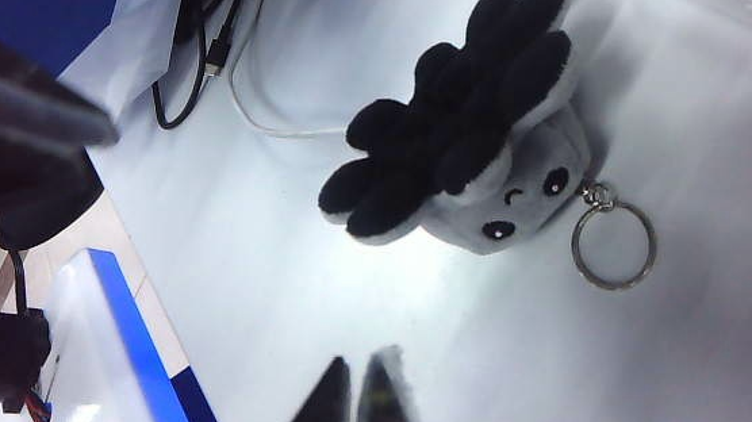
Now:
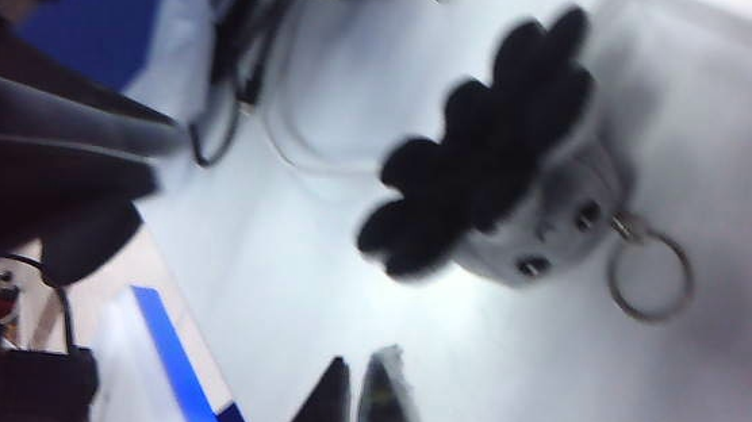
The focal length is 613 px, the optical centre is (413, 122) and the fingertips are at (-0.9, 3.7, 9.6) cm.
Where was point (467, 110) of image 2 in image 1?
[437, 71]
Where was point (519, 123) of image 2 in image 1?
[490, 84]
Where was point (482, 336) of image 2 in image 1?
[445, 302]
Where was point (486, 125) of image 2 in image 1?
[456, 87]
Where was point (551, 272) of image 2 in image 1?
[517, 238]
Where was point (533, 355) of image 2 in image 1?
[496, 321]
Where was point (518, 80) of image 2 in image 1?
[491, 41]
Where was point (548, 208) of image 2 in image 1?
[517, 174]
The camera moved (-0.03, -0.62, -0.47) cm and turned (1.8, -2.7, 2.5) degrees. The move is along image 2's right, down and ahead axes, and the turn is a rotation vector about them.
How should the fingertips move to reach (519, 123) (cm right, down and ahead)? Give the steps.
In image 1: (490, 84)
Lens distortion: small
With the camera's turn undone = (490, 84) rotated by (-1.8, 2.7, -2.5) degrees = (518, 99)
Disparity in y = 99 - 123 = -24 px
Pixels from centre = 99 - 122 = -23 px
Depth = (focal length * move down - pixels from centre * move ahead) / disparity = (613 * (-0.62) - (-23) * (-0.47)) / (-24) = (-380.06 - 10.81) / (-24) = -390.87 / (-24) = 16.3 cm
Right of the camera = (x - centre x) * depth / focal length = (519 - 413) * 16.3 / 613 = 2.8 cm
Down from the camera = (y - centre y) * depth / focal length = (123 - 122) * 16.3 / 613 = 0.0 cm
Offset = (right, down, depth) - fingertips = (2.8, 0.0, 16.3) - (-0.9, 3.7, 9.6) = (3.7, -3.7, 6.7) cm
Between the fingers? no
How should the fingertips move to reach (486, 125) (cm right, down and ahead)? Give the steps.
In image 1: (456, 87)
Lens distortion: small
With the camera's turn undone = (456, 87) rotated by (-1.8, 2.7, -2.5) degrees = (484, 104)
Disparity in y = 104 - 125 = -21 px
Pixels from centre = 104 - 122 = -18 px
Depth = (focal length * move down - pixels from centre * move ahead) / disparity = (613 * (-0.62) - (-18) * (-0.47)) / (-21) = (-380.06 - 8.46) / (-21) = -388.52 / (-21) = 18.5 cm
Right of the camera = (x - centre x) * depth / focal length = (486 - 413) * 18.5 / 613 = 2.2 cm
Down from the camera = (y - centre y) * depth / focal length = (125 - 122) * 18.5 / 613 = 0.1 cm
Offset = (right, down, depth) - fingertips = (2.2, 0.1, 18.5) - (-0.9, 3.7, 9.6) = (3.1, -3.6, 8.9) cm
Between the fingers? no
